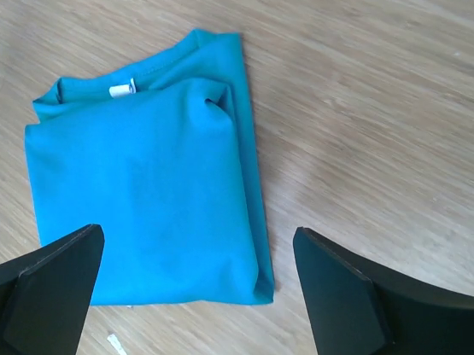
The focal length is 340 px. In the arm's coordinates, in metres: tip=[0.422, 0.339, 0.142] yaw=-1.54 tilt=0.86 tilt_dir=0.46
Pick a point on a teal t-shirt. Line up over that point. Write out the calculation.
Teal t-shirt: pixel (154, 163)
Where the gripper would land: (268, 199)
Gap right in the image: about -0.086 m
Gap up in the image: about 0.027 m
Image right, in the arm's axes = (cos(yaw), sin(yaw)) = (cos(-1.54), sin(-1.54)) = (0.031, -1.000)
Image up, in the arm's axes = (-sin(yaw), cos(yaw)) = (1.000, 0.031)
Move = gap right * image right + gap up * image up = -0.086 * (0.031, -1.000) + 0.027 * (1.000, 0.031) = (0.024, 0.087) m
Target = tip + move = (0.422, 0.339) + (0.024, 0.087) = (0.446, 0.426) m
Length of the move = sqrt(0.024^2 + 0.087^2) = 0.090 m
Already lined up (within 0.02 m)? 0.090 >= 0.02, so no
